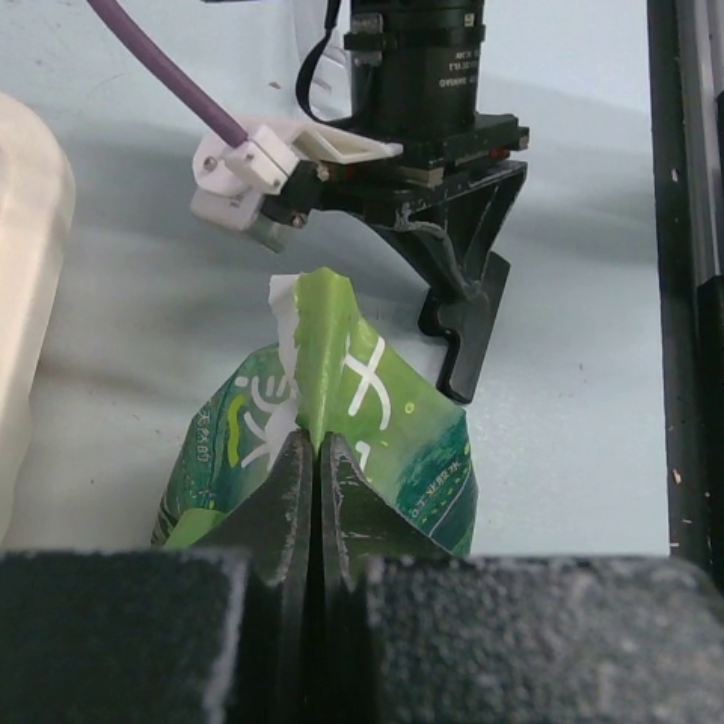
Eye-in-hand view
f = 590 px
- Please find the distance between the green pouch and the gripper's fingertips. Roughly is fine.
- 2 centimeters.
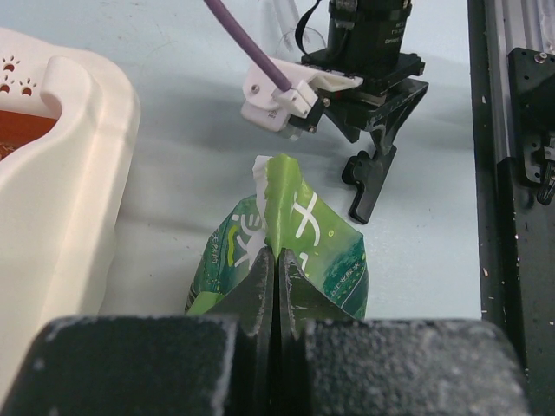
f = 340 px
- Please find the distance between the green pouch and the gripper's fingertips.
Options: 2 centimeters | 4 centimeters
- 2 centimeters
